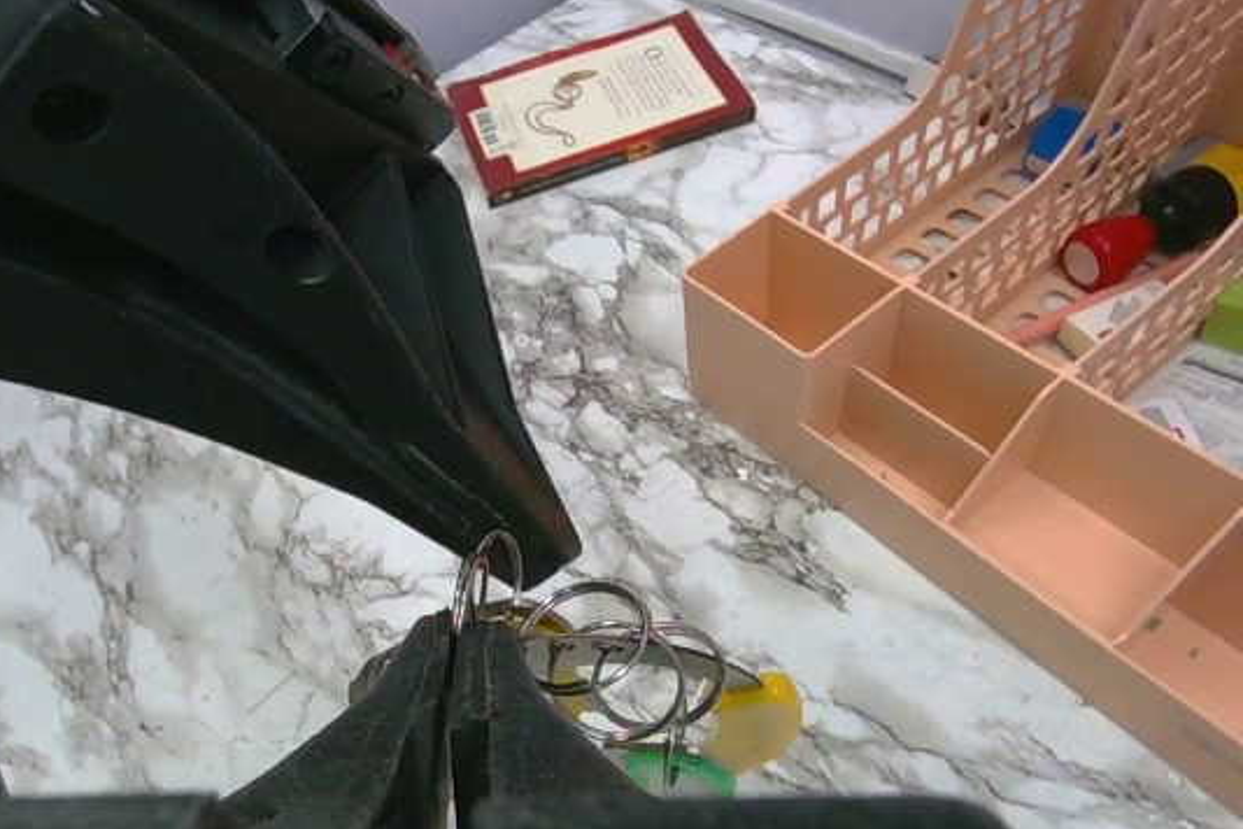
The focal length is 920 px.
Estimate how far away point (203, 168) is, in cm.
10.4
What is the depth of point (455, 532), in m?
0.158
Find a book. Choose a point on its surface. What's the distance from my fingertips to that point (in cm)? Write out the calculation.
Where the fingertips would meet: at (460, 634), depth ≈ 14.9 cm
Book: at (587, 108), depth ≈ 66.3 cm
Forward = object depth − fingertip depth = 66.3 − 14.9 = 51.4 cm
Right of the fingertips ≈ 6.9 cm
Down from the fingertips ≈ -31.8 cm
Straight-line distance = √(forward² + right² + down²) = √(51.4² + 6.9² + (-31.8)²) = 60.8 cm
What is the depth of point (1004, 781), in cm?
37.4
